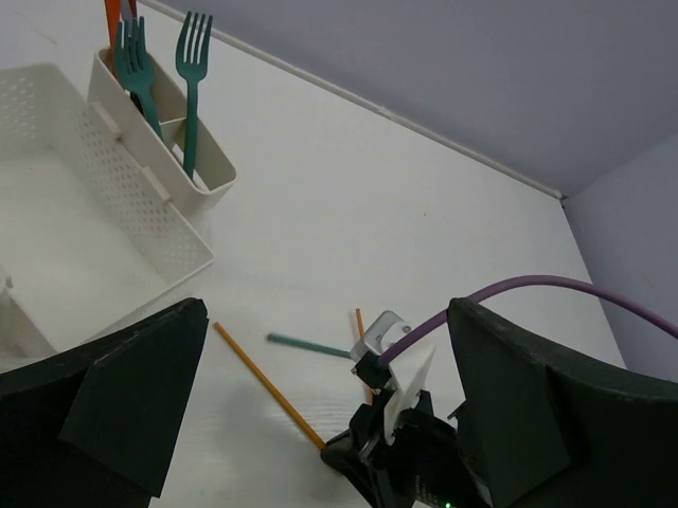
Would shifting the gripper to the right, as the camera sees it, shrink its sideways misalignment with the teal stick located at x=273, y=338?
no

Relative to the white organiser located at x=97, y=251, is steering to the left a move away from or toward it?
toward

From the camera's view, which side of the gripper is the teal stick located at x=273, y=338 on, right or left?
left

